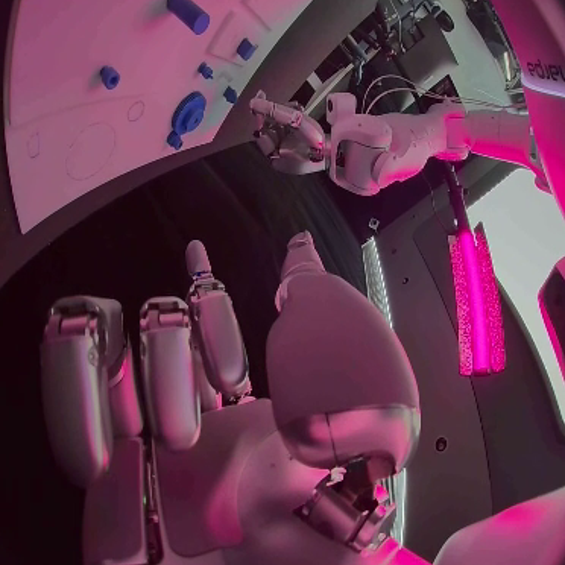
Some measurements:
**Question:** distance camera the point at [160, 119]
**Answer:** Roughly 0.21 m.

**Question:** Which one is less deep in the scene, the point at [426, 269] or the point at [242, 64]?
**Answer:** The point at [242, 64].

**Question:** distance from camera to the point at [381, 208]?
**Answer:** Roughly 2.73 m.

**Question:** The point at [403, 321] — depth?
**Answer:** Roughly 1.65 m.

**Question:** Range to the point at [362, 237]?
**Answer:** Roughly 2.91 m.

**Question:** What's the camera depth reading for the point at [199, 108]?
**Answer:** Roughly 0.24 m.

